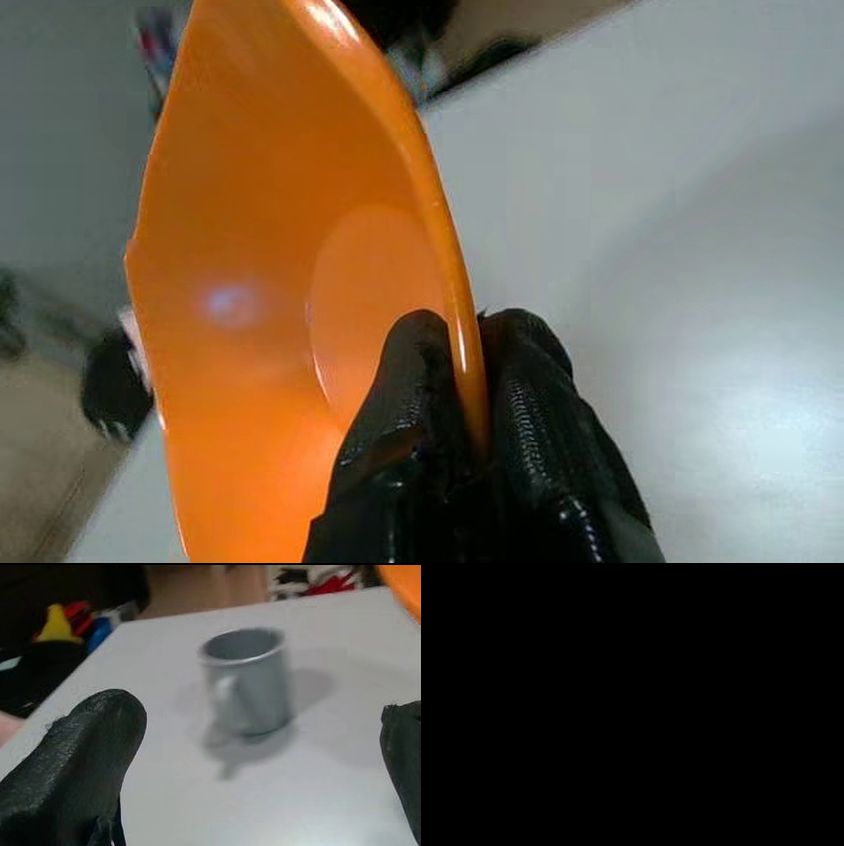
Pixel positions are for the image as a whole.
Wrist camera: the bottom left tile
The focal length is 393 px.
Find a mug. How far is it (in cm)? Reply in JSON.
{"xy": [248, 680], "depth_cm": 32.7}
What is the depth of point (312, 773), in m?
0.307
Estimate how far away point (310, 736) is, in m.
0.346
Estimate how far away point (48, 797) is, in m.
0.060
